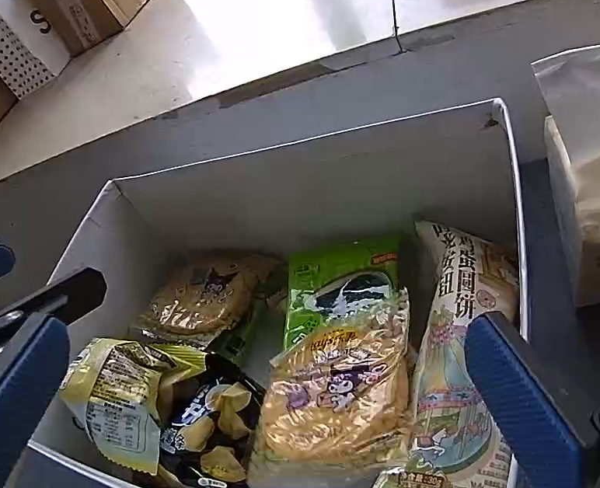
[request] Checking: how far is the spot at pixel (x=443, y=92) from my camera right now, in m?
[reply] 0.307
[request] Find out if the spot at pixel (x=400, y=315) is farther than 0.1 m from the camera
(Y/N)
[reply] Y
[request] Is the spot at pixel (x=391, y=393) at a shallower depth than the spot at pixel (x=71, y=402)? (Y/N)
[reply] Y
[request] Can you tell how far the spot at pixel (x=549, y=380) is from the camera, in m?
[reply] 0.082
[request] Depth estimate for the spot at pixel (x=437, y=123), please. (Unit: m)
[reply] 0.238
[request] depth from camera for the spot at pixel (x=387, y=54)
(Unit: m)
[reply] 0.293
